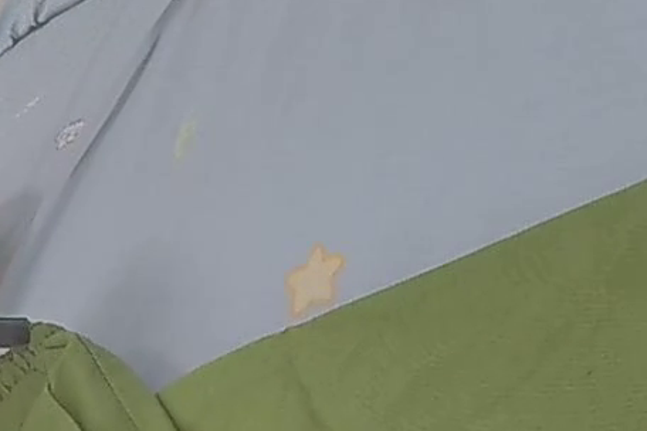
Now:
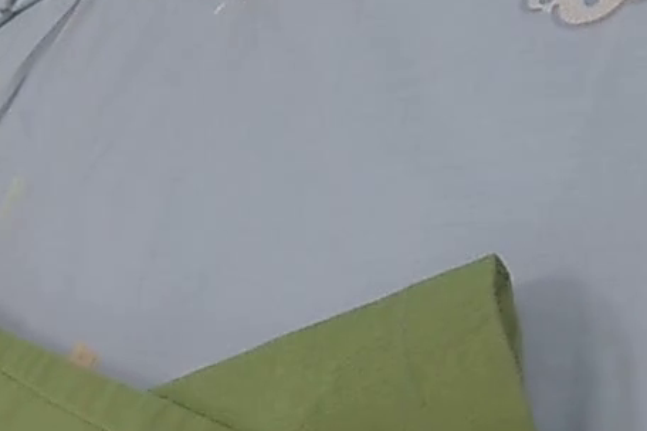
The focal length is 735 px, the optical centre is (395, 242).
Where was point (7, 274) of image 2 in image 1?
[209, 201]
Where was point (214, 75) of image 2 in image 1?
[398, 31]
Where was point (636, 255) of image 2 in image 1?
out of view
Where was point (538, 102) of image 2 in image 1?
out of view
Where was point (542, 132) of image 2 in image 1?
out of view
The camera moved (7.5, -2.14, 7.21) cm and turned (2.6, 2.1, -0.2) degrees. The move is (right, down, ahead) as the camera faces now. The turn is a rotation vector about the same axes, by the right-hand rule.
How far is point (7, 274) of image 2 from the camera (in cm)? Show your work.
In image 1: (209, 201)
Lens distortion: too large to triangulate
Depth ≈ 35.6 cm
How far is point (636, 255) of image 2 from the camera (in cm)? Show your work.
In image 1: out of view, so can't triangulate
Depth ≈ 15.9 cm
